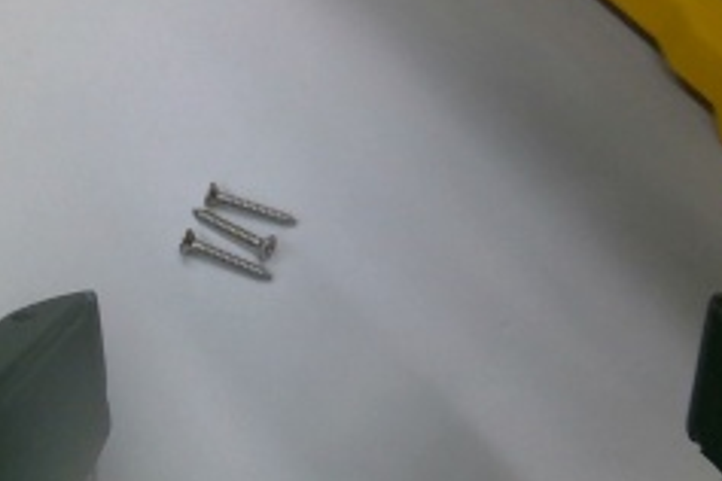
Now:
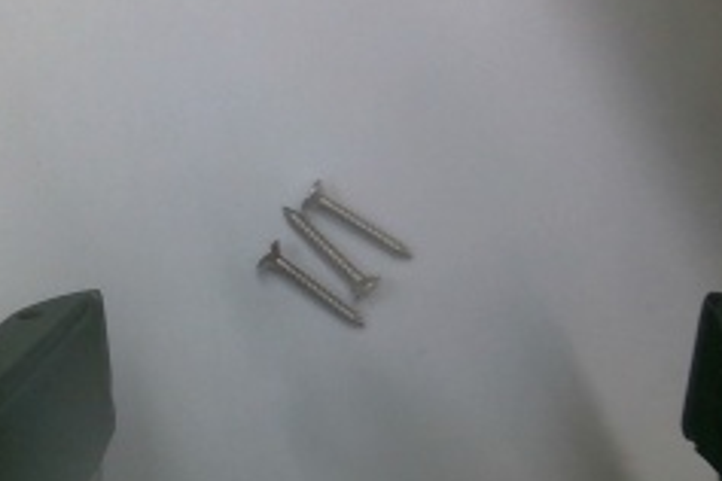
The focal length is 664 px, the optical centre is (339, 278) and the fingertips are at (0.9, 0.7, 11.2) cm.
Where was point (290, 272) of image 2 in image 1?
[206, 250]
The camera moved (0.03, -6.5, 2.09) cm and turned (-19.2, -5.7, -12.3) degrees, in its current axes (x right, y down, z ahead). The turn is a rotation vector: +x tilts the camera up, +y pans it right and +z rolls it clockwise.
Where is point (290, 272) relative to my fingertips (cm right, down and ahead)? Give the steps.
Match in image 1: (206, 250)
Lens distortion: small
With the camera's turn undone = (206, 250) rotated by (19.2, 5.7, 12.3) degrees = (300, -5)
Parallax in y = -5 − 272 = -277 px
Pixels from centre = -5 − 278 = -283 px
Depth = (focal length × move down − pixels from centre × move ahead) ÷ parallax = (664 × (-6.5) − (-283) × 2.09) ÷ (-277) = (-4316 − (-591.47)) ÷ (-277) = -3724.53 ÷ (-277) = 13.4 cm
Right of the camera = (x − centre x) × depth ÷ focal length = (290 − 339) × 13.4 ÷ 664 = -1.0 cm
Down from the camera = (y − centre y) × depth ÷ focal length = (272 − 278) × 13.4 ÷ 664 = -0.1 cm
From the fingertips = (right, down, depth) − fingertips = (-1.0, -0.1, 13.4) − (0.9, 0.7, 11.2) = (-1.9, -0.8, 2.2) cm
Between the fingers? no
